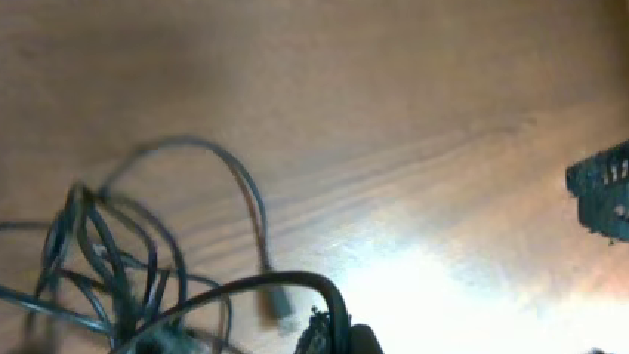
Q: Would you say the surface at <530, 122> lies more than 30 cm from where the camera is?
A: Yes.
Q: How far back from the lens is the surface at <27, 108>? Roughly is fine.
A: Close to 28 cm.
Q: From this vantage point, how far off is the surface at <410, 111>? Roughly is fine.
A: Close to 45 cm.
Q: Less than 60 cm from the camera: is that where the surface at <213, 325> is?
A: Yes.
Q: What depth does the camera see the surface at <179, 181> at? Roughly is fine.
A: The surface at <179, 181> sits about 33 cm away.
Q: For the surface at <216, 208> and the surface at <55, 277>, whose distance to the camera is larger?
A: That would be the surface at <216, 208>.
